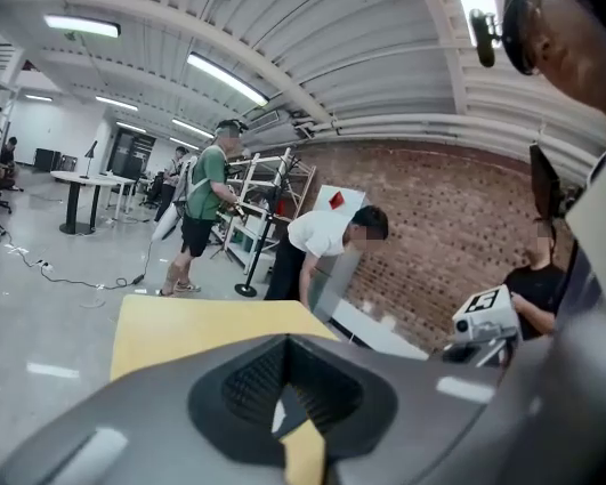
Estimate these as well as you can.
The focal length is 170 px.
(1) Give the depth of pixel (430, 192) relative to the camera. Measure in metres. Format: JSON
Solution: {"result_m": 1.613}
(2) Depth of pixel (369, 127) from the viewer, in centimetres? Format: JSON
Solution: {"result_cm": 191.7}
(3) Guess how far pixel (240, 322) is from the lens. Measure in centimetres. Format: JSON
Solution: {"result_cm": 44.1}
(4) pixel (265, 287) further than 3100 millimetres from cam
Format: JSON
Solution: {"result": false}
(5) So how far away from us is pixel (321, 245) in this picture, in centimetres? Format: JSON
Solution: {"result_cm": 112.5}
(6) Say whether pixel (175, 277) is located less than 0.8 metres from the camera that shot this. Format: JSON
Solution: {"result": false}
